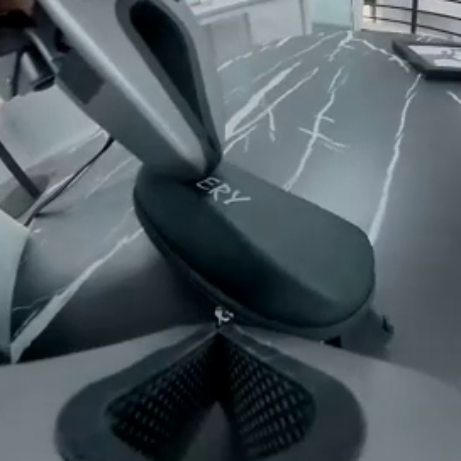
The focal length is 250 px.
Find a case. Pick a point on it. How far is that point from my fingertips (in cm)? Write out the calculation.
Where the fingertips would meet: at (207, 321), depth ≈ 10.7 cm
Case: at (265, 253), depth ≈ 9.1 cm
Ahead = object depth − fingertip depth = 9.1 − 10.7 = -1.6 cm
Right of the fingertips ≈ 2.2 cm
Down from the fingertips ≈ -3.4 cm
Distance = √(ahead² + right² + down²) = √((-1.6)² + 2.2² + (-3.4)²) = 4.4 cm
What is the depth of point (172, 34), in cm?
11.8
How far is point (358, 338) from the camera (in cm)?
10.8
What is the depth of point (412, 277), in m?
0.120
